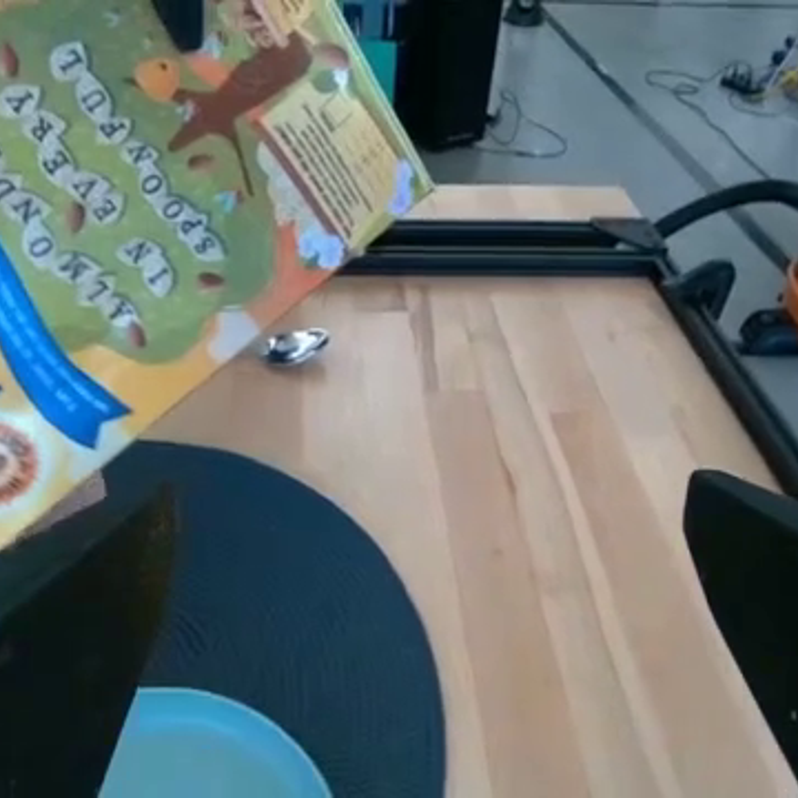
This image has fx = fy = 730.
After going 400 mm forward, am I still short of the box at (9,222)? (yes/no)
No.
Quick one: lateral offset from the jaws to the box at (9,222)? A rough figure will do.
From here, 15 cm left.
